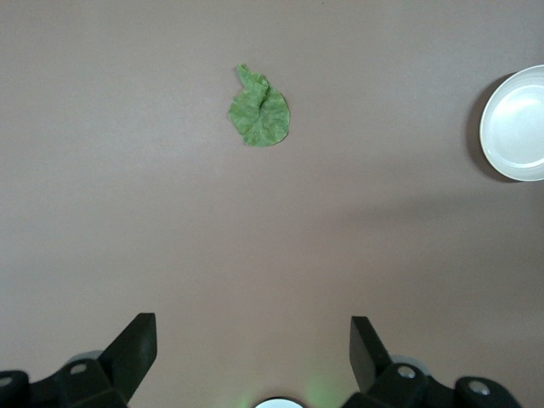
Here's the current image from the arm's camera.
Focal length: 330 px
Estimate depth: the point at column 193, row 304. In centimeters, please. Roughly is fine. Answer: About 69 cm
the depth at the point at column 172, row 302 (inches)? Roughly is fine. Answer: About 27 in
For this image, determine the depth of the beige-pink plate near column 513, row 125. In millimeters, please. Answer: About 589 mm
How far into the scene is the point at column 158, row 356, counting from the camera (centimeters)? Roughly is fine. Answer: About 71 cm
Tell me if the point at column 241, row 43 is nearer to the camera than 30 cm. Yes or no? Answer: No
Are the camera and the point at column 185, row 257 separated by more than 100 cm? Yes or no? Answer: No
